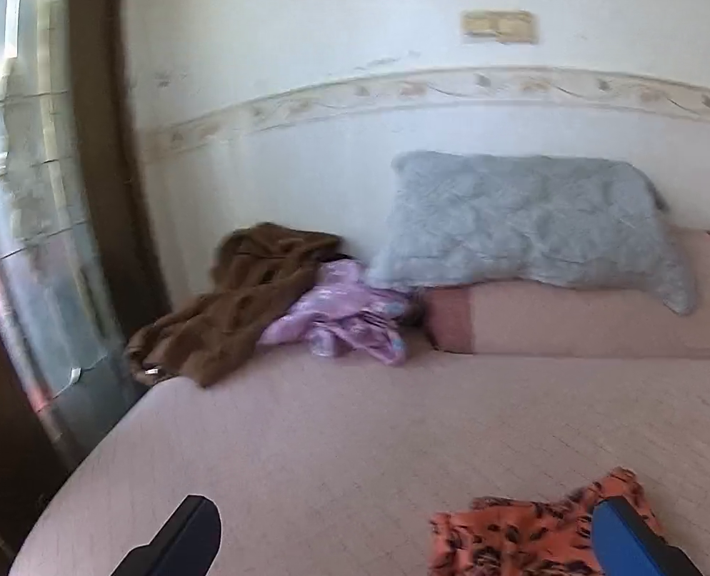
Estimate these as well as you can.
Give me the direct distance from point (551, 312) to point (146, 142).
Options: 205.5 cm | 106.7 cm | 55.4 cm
106.7 cm
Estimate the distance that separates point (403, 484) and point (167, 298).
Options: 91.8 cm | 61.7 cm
91.8 cm
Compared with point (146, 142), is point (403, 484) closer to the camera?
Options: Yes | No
Yes
